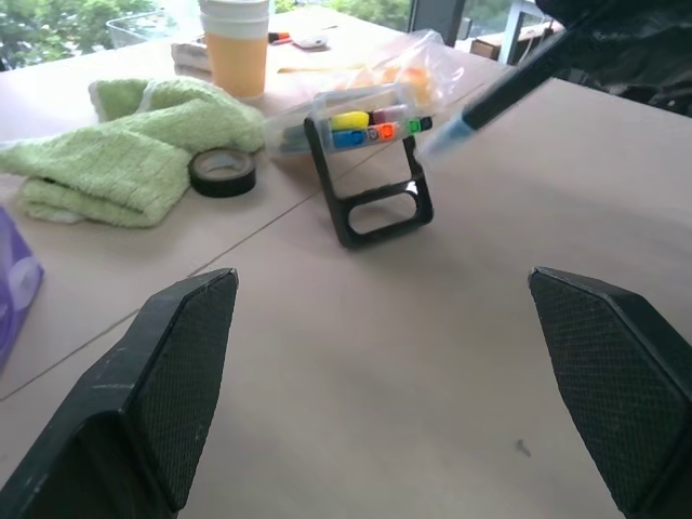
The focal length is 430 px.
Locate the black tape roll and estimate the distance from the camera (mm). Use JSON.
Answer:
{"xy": [223, 171], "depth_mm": 332}

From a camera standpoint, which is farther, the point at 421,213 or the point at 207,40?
the point at 207,40

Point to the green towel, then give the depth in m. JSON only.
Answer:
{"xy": [129, 147], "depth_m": 0.290}

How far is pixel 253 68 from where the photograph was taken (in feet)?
1.394

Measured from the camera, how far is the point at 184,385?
0.229 ft

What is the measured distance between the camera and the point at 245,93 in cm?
44.1

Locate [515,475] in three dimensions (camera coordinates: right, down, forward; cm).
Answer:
(7.5, 9.5, 18.8)

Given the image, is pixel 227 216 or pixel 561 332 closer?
pixel 561 332

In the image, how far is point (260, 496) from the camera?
17.1cm

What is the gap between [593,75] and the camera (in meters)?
0.128

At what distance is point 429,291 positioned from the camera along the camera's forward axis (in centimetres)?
27.2

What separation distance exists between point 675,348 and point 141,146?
0.315 metres

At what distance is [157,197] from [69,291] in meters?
0.081

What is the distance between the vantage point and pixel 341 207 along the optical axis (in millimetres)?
281

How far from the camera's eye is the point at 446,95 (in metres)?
0.448

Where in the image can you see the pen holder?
[373, 178]

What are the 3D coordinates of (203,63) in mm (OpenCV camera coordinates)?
(-162, -226, 479)

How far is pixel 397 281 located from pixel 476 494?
13.1cm

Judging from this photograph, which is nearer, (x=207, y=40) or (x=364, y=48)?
(x=207, y=40)

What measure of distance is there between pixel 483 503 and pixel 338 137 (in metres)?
0.206
